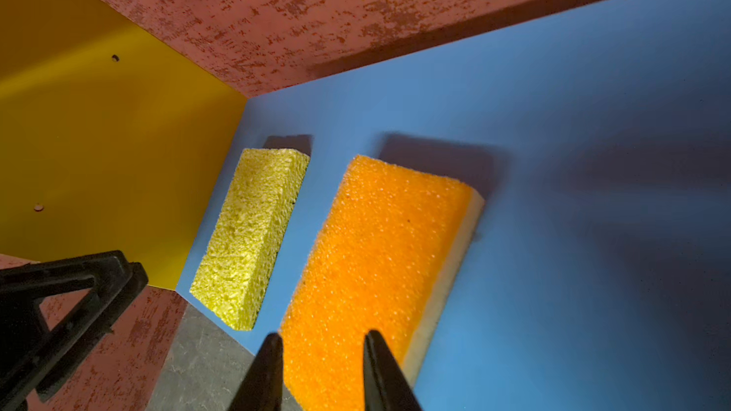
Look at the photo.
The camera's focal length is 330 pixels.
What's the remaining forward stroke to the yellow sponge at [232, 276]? Only counting the approach direction, the yellow sponge at [232, 276] is forward of the fingertip plane by 0.117 m.
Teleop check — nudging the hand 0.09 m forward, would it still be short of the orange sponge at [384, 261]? No
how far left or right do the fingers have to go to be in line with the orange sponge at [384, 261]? The arm's lateral step to align the jaws with the orange sponge at [384, 261] is 0.030 m right.
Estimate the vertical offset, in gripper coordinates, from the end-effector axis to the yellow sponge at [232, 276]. The up/down move of the end effector in its own frame that lines it up with the yellow sponge at [232, 276] is 0.086 m down.
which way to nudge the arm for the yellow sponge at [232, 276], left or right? Aligning the TCP with the yellow sponge at [232, 276] requires a shift to the left.
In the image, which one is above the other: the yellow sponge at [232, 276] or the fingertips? The yellow sponge at [232, 276] appears above the fingertips in the image.
